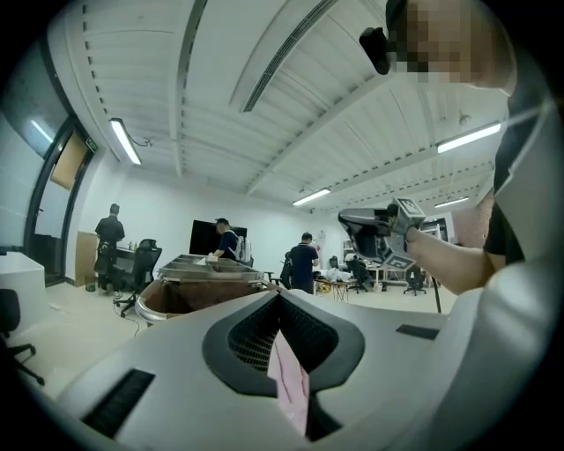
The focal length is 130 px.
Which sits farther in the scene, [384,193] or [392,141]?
[384,193]

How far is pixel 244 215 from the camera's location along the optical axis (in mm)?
3609

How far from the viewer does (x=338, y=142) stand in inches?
74.84

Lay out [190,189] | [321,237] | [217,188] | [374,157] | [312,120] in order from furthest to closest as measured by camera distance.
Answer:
[321,237], [217,188], [190,189], [374,157], [312,120]

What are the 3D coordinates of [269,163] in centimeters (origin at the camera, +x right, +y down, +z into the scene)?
(-25.2, -129.4, 264.7)

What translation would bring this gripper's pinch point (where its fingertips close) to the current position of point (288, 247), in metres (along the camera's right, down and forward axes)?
(0.234, 0.712, 4.186)

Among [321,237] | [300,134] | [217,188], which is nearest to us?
[300,134]

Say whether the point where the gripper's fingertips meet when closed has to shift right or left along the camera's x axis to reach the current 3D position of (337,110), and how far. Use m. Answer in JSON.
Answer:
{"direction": "right", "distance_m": 0.674}

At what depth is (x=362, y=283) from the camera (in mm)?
3469

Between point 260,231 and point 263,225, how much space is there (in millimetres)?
225

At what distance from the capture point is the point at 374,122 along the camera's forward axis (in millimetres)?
1383

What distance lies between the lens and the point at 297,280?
7.247ft

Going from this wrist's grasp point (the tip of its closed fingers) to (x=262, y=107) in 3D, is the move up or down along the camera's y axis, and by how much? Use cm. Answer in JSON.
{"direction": "up", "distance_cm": 158.0}

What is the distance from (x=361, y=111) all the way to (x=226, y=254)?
2845 millimetres

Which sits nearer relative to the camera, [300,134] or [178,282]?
[178,282]

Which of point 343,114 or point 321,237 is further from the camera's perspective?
point 321,237

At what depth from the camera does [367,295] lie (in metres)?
3.062

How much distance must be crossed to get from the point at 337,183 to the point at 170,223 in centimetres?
420.3

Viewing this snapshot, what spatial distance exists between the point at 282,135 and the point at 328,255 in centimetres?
441.6

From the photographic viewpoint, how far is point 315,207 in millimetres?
4969

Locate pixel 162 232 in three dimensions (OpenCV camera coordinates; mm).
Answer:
(-2655, 168, 2396)

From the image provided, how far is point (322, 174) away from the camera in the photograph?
2.945 m

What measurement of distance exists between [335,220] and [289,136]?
14.300 ft

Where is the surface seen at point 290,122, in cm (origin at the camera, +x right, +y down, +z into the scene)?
(13.2, -147.0, 163.9)

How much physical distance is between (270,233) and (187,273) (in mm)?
3543

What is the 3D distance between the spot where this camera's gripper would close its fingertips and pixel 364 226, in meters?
0.221

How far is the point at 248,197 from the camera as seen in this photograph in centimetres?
375.7
